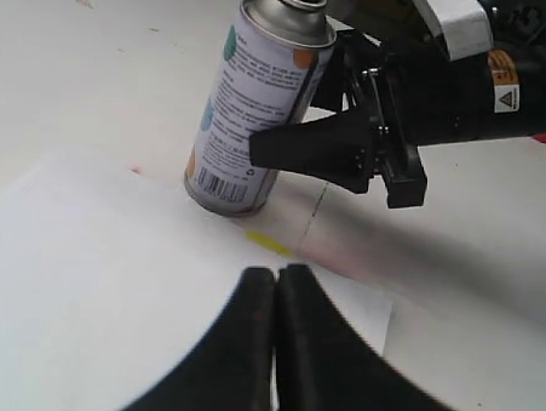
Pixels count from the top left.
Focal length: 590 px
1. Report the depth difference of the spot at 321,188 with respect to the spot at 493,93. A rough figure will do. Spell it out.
Fifteen centimetres.
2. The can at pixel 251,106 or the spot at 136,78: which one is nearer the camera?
The can at pixel 251,106.
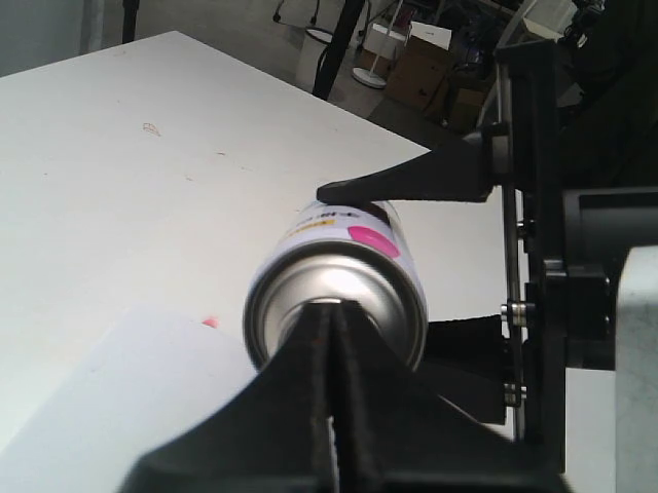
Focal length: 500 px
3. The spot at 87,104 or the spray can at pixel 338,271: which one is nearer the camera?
The spray can at pixel 338,271.
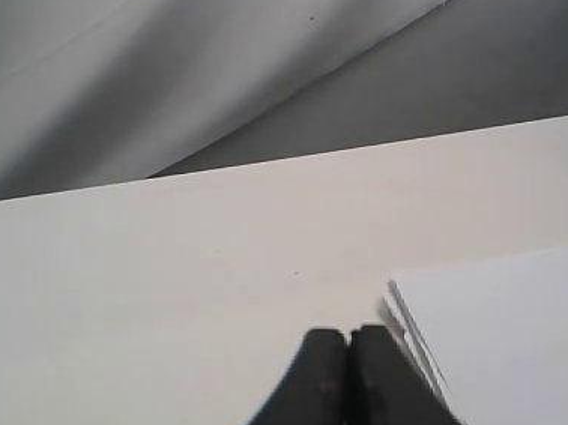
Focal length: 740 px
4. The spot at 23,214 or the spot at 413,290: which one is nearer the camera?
The spot at 413,290.
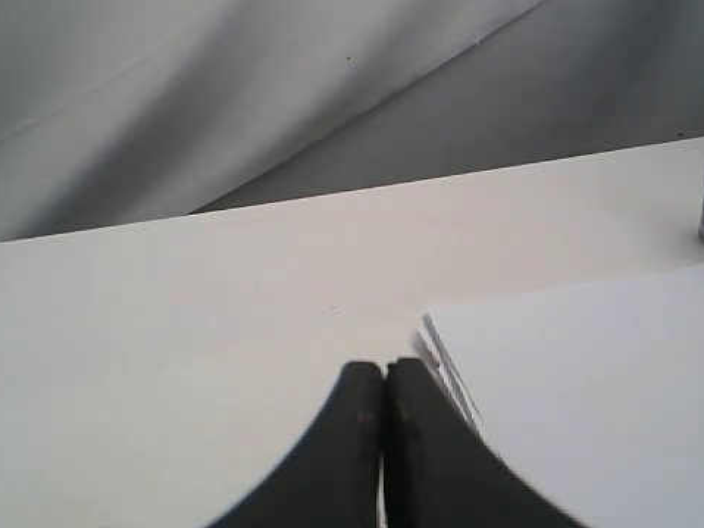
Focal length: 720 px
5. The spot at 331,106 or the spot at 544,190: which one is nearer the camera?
The spot at 544,190.
